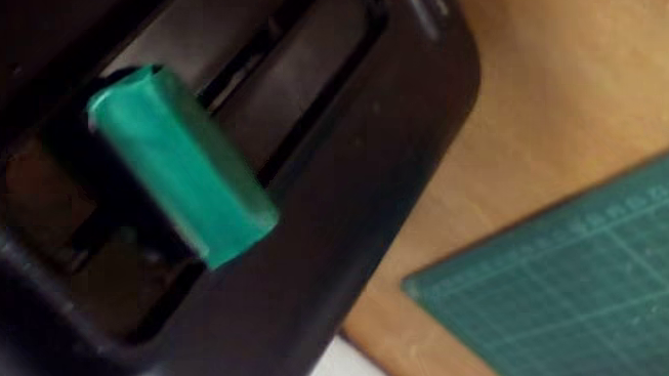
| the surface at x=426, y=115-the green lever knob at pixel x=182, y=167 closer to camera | The green lever knob at pixel x=182, y=167. |
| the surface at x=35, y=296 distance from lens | 208mm. |
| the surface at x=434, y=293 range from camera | 591mm. |
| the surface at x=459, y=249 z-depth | 547mm. |
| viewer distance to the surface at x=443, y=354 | 652mm. |
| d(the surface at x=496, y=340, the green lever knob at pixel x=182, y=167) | 425mm. |
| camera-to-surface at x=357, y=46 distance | 314mm. |
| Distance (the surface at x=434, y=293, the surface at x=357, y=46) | 319mm. |
